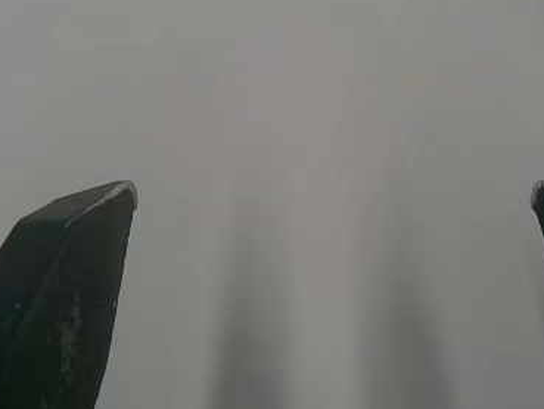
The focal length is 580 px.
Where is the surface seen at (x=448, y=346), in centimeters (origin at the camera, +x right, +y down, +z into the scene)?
(4.2, 3.3, 13.9)

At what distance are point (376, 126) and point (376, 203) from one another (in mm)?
25

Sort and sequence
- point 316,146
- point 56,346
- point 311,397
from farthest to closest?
point 316,146 → point 311,397 → point 56,346

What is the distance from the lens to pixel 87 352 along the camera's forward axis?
0.260 feet

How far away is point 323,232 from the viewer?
0.510ft

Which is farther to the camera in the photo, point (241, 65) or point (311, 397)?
point (241, 65)

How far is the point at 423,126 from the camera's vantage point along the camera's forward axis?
0.165 metres

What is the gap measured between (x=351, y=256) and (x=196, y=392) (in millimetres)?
50

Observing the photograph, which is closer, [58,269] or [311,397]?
[58,269]

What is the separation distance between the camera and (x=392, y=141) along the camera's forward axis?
164 millimetres

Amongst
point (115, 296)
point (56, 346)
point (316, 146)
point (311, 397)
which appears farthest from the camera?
point (316, 146)

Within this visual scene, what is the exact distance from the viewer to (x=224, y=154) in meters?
0.169

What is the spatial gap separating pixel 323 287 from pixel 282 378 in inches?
0.95

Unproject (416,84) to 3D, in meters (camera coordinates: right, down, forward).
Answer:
(0.044, -0.036, 0.172)

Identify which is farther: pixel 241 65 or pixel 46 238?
pixel 241 65

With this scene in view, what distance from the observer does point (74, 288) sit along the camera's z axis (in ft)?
0.245

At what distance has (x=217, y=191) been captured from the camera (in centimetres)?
16.4

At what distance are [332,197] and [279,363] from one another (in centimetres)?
4.6

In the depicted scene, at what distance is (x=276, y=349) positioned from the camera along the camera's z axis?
0.144 meters

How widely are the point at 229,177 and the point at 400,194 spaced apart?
1.88 inches

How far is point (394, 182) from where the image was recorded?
0.159 metres

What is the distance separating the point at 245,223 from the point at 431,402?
63 mm

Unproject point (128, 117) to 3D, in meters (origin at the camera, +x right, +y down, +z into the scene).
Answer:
(-0.044, -0.027, 0.178)
